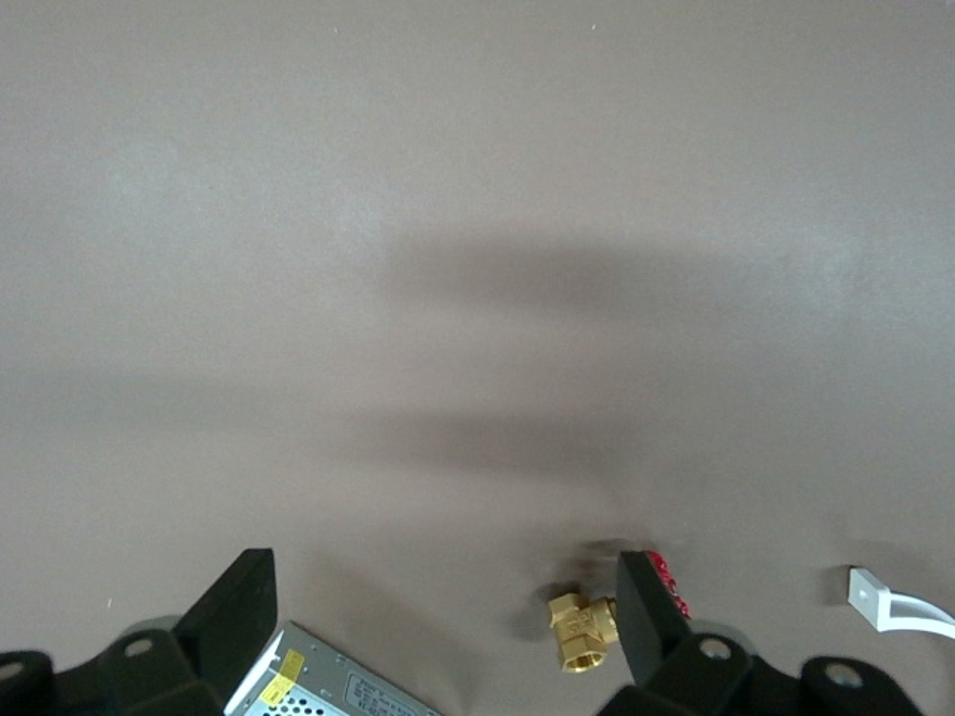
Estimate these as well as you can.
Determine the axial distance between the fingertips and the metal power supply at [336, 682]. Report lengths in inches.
About 5.6 inches, forward only.
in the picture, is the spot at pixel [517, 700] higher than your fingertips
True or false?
False.
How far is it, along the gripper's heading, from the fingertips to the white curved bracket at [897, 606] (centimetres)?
It's 16.5 centimetres.
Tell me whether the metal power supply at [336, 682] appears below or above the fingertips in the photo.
The metal power supply at [336, 682] appears below the fingertips in the photo.
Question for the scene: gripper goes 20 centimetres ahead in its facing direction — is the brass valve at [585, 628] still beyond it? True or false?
False.
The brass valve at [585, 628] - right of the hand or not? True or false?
True.
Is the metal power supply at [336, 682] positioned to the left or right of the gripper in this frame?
Going by the photo, left.
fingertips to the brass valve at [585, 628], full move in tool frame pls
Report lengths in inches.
It's 2.6 inches right, 3.7 inches down and 5.5 inches forward in the gripper's frame.
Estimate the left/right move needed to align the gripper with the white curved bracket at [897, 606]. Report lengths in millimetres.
I'd say 254 millimetres right.
